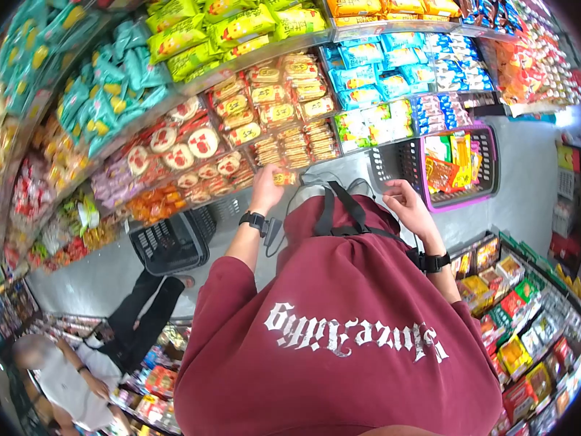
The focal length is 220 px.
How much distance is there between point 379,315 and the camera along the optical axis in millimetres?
247

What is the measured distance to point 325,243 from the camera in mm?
403

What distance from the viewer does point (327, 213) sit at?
1.573ft

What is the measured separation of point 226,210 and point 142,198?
77.4 centimetres

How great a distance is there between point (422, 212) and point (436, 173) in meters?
0.744

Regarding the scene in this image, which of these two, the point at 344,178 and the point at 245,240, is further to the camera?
the point at 344,178

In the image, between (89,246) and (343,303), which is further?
(89,246)

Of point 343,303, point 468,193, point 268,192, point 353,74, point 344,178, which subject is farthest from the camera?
point 344,178

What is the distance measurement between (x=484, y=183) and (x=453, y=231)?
555 millimetres

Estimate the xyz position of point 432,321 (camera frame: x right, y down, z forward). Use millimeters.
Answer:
(205, 147, 246)

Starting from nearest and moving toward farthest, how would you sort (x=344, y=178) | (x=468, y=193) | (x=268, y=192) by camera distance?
(x=268, y=192) < (x=468, y=193) < (x=344, y=178)

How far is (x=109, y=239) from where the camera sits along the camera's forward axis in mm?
893

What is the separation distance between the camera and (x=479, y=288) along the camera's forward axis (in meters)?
0.980

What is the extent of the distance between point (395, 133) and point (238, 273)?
26.34 inches

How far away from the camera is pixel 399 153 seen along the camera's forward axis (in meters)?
1.126

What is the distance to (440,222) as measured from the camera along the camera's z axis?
132.9 centimetres

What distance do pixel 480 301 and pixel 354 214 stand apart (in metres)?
1.221

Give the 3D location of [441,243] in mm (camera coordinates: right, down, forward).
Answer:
(305, 52, 373)

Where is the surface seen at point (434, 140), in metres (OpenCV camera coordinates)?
(0.704, -0.373, 0.875)

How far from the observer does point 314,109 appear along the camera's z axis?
474 millimetres

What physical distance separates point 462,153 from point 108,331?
2070mm

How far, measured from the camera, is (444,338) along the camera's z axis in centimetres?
21.3
